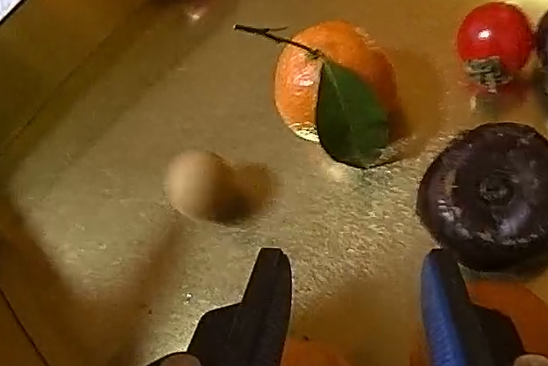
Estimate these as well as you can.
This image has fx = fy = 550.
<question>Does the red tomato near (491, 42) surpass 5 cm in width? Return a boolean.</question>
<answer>false</answer>
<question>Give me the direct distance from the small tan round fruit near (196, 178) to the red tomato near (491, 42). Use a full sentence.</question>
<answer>The 3D distance between the small tan round fruit near (196, 178) and the red tomato near (491, 42) comes to 11.3 cm.</answer>
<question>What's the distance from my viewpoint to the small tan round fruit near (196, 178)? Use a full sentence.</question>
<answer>Seen from the camera, the small tan round fruit near (196, 178) lies at a depth of 19.0 cm.</answer>
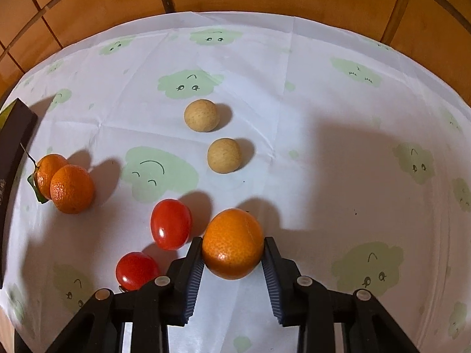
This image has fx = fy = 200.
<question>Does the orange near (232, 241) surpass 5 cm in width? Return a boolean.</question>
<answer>false</answer>
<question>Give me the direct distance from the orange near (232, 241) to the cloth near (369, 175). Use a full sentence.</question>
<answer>The 3D distance between the orange near (232, 241) and the cloth near (369, 175) comes to 12.1 cm.</answer>
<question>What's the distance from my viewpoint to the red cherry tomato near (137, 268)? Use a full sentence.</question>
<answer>Seen from the camera, the red cherry tomato near (137, 268) lies at a depth of 10.3 cm.</answer>
